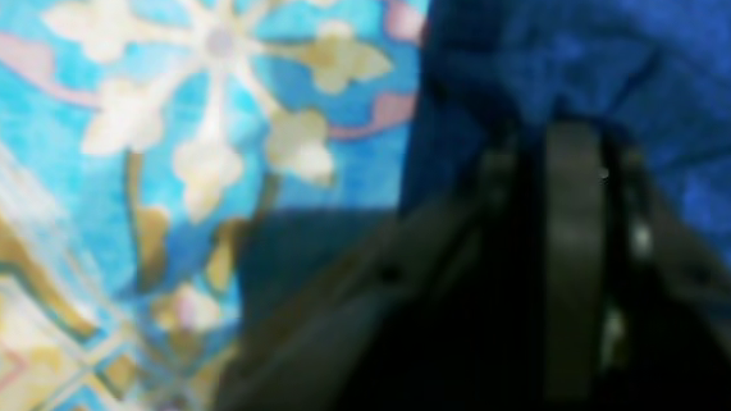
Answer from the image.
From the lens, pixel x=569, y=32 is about 116mm away.
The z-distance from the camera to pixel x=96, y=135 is 146mm.
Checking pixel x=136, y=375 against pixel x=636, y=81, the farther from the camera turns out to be pixel x=136, y=375.
